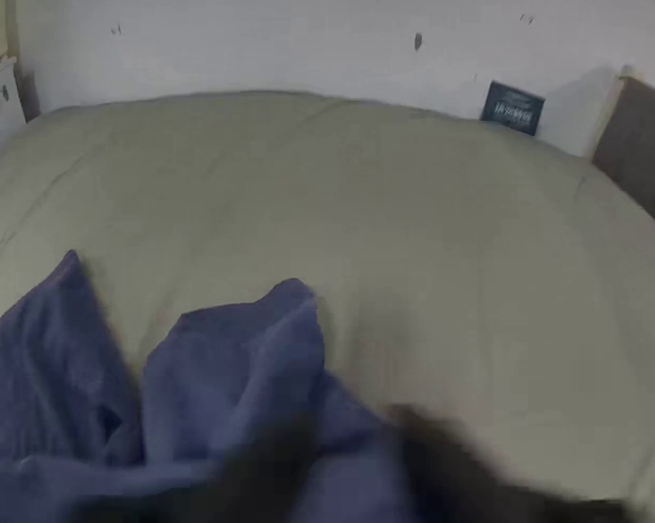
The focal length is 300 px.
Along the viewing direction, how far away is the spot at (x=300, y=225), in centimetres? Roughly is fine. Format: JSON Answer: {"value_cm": 28}
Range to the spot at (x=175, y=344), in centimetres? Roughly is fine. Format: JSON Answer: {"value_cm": 18}
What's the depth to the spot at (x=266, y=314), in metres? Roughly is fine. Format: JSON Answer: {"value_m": 0.20}
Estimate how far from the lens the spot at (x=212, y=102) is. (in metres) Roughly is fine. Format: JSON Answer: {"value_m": 0.50}
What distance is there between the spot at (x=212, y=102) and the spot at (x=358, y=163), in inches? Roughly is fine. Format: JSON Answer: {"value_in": 14}
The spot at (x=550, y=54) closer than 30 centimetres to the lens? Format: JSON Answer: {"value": false}
